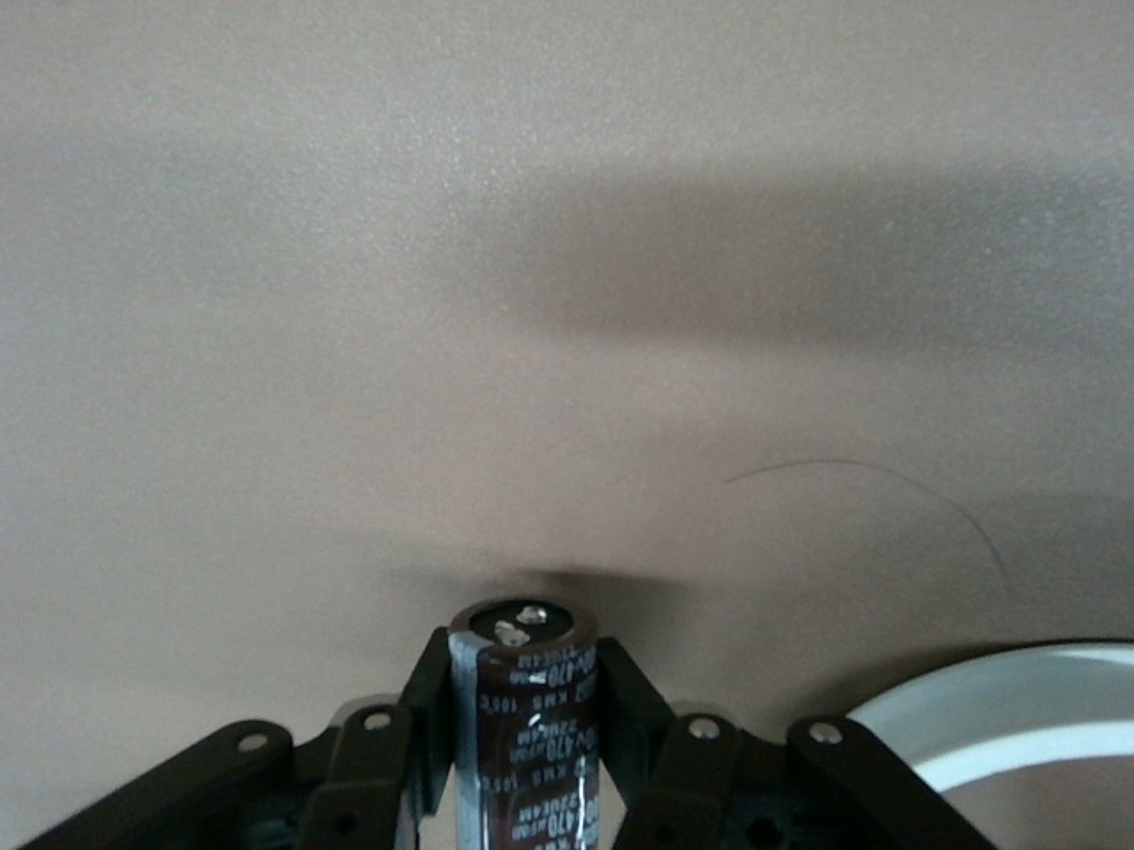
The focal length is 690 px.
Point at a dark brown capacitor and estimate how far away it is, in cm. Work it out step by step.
Pixel: (527, 709)
Opposite edges: (456, 722), (596, 722)
Apparent span = 596 - 456 = 140 px
True span: about 2.7 cm
Depth = focal length * true span / apparent span = 690 * 2.7 / 140 = 13.3 cm
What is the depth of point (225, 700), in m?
0.190
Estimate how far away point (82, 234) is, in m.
0.157
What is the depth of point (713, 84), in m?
0.129
